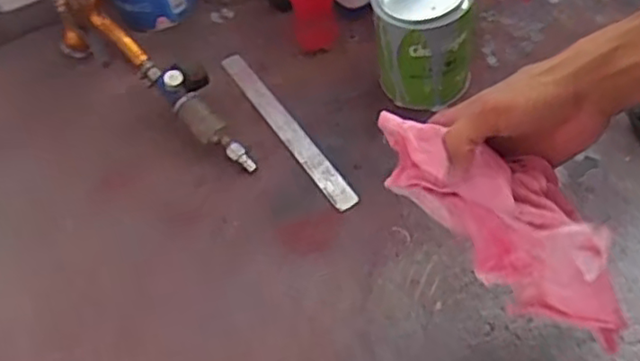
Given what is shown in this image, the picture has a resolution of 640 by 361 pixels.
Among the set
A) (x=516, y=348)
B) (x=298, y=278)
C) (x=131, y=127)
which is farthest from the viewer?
(x=131, y=127)

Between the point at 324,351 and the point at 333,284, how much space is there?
0.065 m

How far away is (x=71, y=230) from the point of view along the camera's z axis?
73.7cm

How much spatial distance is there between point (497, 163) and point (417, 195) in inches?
4.13

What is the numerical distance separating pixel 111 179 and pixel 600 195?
541mm

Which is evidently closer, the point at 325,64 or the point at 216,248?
the point at 216,248

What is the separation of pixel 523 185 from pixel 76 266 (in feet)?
1.563

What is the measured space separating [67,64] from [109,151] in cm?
16.6

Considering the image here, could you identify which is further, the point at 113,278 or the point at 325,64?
the point at 325,64

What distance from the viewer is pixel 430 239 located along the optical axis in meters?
0.649

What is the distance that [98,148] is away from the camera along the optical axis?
0.798 m

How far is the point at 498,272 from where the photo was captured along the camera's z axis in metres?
0.517

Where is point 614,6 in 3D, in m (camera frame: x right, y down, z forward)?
(0.394, -0.231, 0.821)

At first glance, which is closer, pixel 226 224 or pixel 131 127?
pixel 226 224

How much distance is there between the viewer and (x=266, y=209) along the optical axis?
2.343 ft

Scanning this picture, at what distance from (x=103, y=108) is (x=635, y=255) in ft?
2.084

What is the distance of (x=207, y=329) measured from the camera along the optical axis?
633 millimetres

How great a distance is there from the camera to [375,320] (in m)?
0.610

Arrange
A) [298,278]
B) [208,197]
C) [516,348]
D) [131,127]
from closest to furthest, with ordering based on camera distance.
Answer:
1. [516,348]
2. [298,278]
3. [208,197]
4. [131,127]

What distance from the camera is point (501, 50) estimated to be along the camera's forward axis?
2.610ft

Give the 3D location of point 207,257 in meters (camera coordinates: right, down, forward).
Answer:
(-0.113, 0.078, 0.689)

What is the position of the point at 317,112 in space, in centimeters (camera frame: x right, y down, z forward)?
(-0.1, -8.2, 78.9)

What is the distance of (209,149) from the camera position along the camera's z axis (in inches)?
29.63
